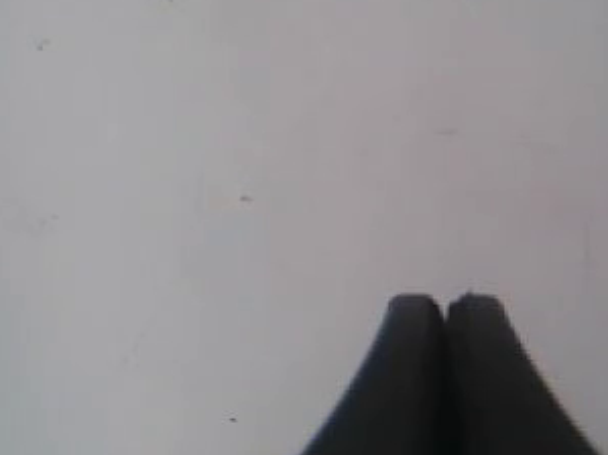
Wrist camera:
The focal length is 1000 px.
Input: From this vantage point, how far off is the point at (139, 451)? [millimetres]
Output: 295mm
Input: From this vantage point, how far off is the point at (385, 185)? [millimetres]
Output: 281mm
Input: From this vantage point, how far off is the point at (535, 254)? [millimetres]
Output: 279mm
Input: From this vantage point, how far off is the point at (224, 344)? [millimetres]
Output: 290mm
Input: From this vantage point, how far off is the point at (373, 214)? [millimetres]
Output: 282mm
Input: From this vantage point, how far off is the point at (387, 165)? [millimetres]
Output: 281mm
